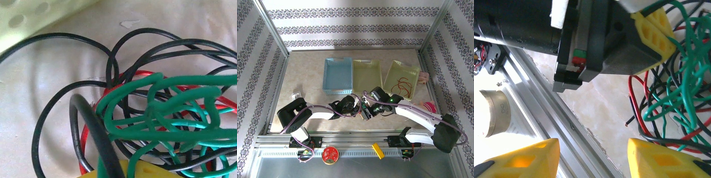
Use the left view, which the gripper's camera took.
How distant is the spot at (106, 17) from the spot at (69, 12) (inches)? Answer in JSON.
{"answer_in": 1.0}

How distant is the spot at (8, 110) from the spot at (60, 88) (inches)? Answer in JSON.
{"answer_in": 1.2}

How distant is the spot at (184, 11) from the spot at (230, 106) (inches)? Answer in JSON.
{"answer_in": 3.4}

